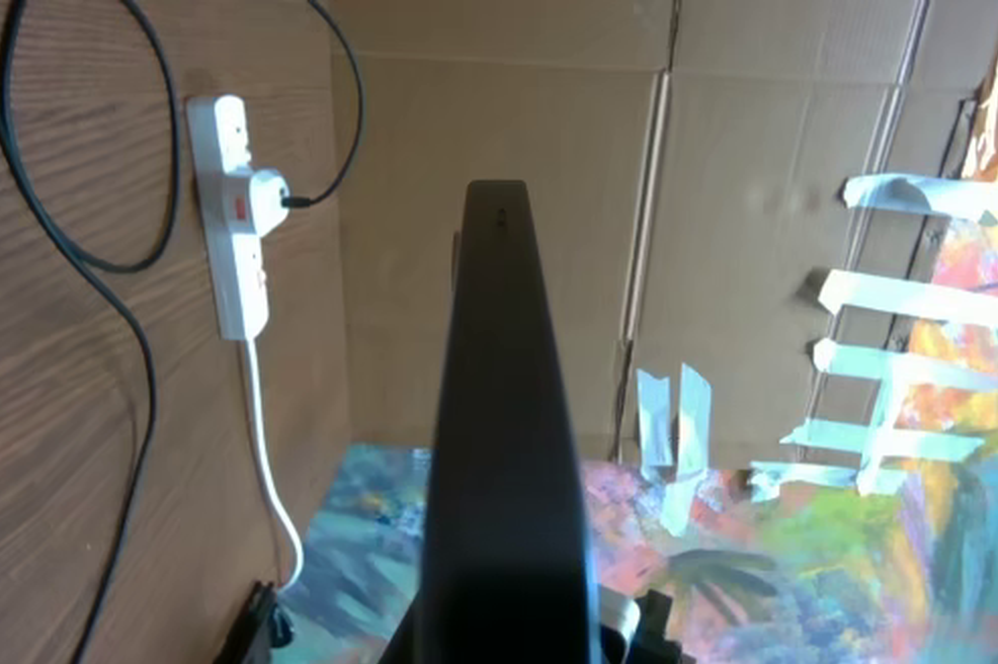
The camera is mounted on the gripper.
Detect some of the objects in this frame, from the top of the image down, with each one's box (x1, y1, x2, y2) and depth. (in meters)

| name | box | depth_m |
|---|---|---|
| white power plug | [186, 95, 289, 340] | 0.525 |
| masking tape strip | [678, 364, 713, 476] | 1.052 |
| masking tape strip | [636, 370, 674, 468] | 1.060 |
| masking tape strip | [856, 379, 911, 496] | 1.046 |
| masking tape strip | [781, 419, 984, 462] | 1.076 |
| masking tape strip | [749, 462, 909, 502] | 1.118 |
| masking tape strip | [660, 472, 709, 536] | 1.149 |

